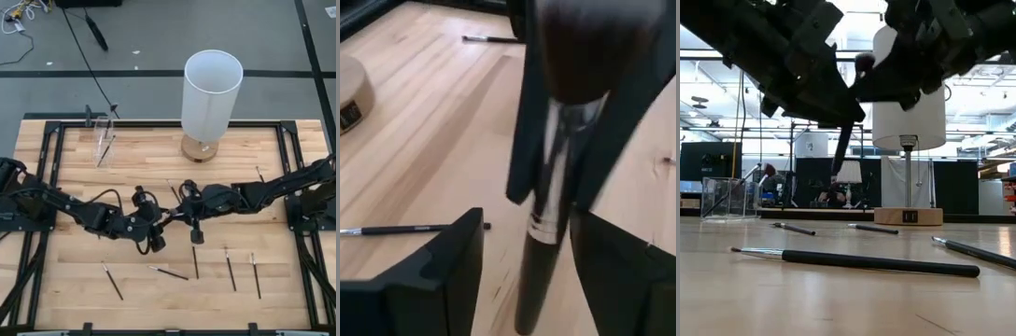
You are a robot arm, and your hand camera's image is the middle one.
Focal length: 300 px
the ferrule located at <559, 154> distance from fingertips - 0.039 meters
